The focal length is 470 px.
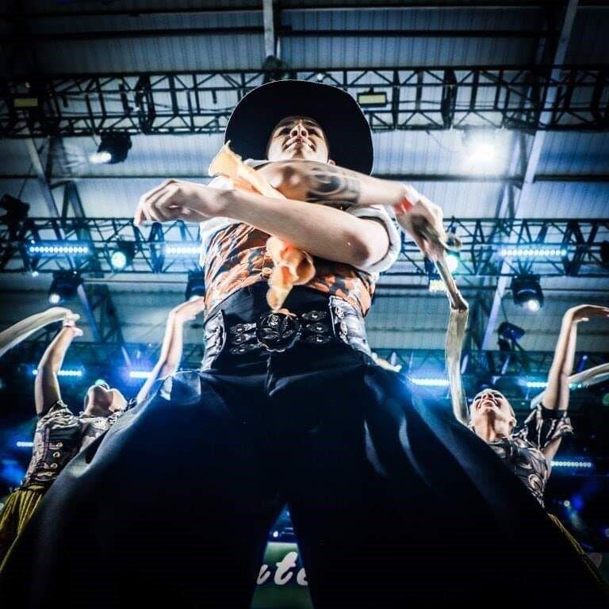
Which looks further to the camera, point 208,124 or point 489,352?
point 489,352

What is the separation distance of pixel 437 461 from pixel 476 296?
10.5 m

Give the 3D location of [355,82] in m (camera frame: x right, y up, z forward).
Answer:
(0.85, 3.69, 7.81)

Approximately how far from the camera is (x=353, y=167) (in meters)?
1.69

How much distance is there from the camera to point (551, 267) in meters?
9.80

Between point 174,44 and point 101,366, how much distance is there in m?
6.83

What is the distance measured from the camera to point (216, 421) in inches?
32.9

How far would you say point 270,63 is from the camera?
7.55m

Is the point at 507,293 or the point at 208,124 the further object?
the point at 507,293

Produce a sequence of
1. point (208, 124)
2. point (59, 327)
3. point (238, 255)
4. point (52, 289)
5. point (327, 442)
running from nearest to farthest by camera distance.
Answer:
point (327, 442), point (238, 255), point (208, 124), point (52, 289), point (59, 327)

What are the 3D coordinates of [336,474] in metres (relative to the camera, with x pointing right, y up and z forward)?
(0.05, -0.29, 0.80)

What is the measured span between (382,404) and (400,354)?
9.95 m

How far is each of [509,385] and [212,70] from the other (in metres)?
8.39

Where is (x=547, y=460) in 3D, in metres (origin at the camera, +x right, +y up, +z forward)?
(1.89, -1.21, 3.64)

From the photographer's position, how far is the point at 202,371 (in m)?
0.93

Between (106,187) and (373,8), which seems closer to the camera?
(373,8)

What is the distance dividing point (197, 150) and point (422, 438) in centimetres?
901

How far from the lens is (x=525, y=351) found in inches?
386

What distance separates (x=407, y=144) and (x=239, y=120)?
7.72m

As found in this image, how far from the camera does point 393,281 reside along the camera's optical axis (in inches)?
412

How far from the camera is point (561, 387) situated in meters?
3.33

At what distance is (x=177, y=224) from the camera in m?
9.07

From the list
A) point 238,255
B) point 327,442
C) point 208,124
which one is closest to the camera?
point 327,442
